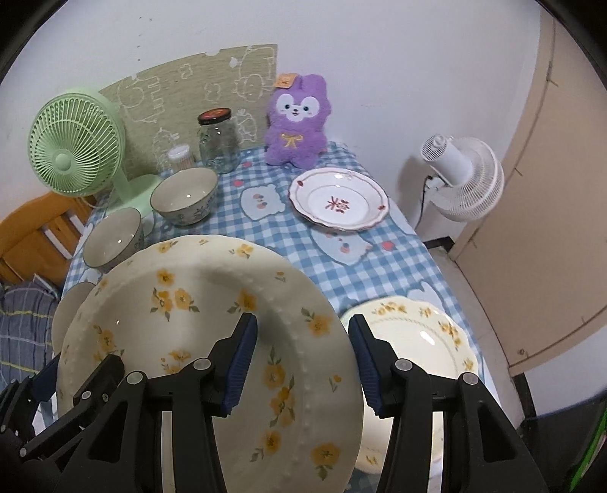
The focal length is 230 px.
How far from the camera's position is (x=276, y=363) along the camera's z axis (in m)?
0.11

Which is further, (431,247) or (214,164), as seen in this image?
(431,247)

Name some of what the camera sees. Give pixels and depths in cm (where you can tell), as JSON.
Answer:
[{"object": "green fan", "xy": [76, 151]}, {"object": "purple plush rabbit", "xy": [296, 121], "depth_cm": 42.0}, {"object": "white fan", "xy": [462, 178], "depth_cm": 53.2}, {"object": "glass jar", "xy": [218, 140]}]

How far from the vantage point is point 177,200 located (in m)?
0.38

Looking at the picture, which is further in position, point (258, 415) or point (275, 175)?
point (275, 175)

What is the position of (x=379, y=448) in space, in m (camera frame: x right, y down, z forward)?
(0.083, 0.200, 0.179)

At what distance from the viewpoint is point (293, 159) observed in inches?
18.72

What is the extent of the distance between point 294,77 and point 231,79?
0.452 feet

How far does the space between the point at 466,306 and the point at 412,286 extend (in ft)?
3.61

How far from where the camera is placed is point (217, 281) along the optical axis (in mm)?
135

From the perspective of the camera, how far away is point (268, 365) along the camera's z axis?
114 mm

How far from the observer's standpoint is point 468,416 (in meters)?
0.04

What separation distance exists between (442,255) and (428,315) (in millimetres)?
1265

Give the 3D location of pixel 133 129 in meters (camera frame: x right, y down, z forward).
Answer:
(-0.399, -0.309, 0.380)

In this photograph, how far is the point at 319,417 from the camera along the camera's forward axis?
8.1 cm

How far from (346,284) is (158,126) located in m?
0.54

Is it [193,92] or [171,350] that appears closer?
[171,350]

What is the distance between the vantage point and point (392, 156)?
26.77 inches
